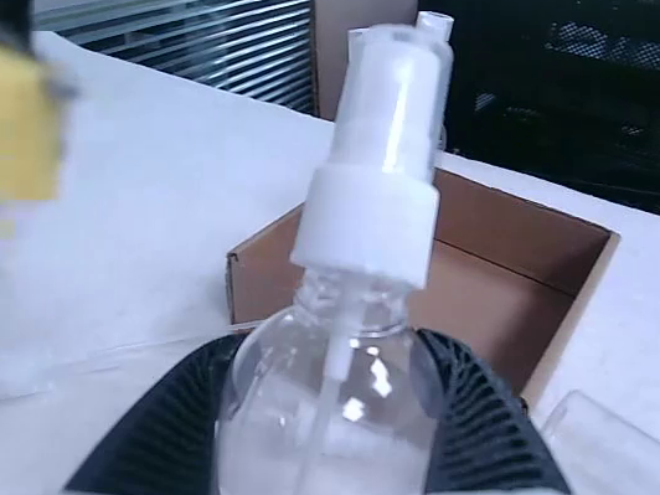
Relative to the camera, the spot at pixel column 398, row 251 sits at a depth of 9.8 centimeters.
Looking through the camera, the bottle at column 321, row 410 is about 10.1 centimeters away.
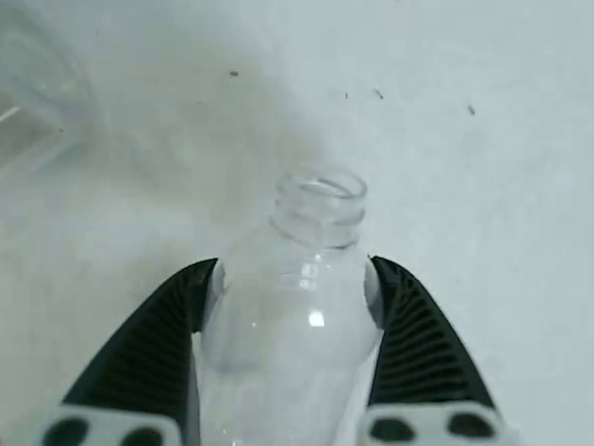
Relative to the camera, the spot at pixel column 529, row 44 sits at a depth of 13.1 centimeters.
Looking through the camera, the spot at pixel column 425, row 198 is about 15.0 centimeters away.
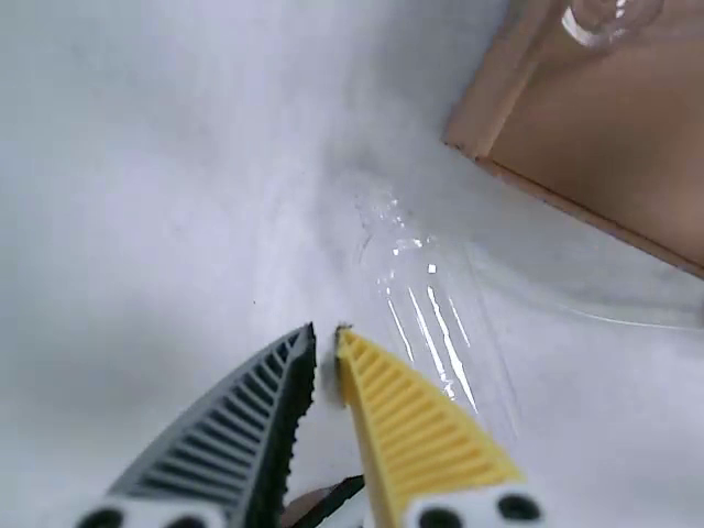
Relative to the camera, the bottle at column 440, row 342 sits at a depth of 20.8 centimeters.
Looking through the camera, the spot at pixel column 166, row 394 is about 21.9 centimeters away.
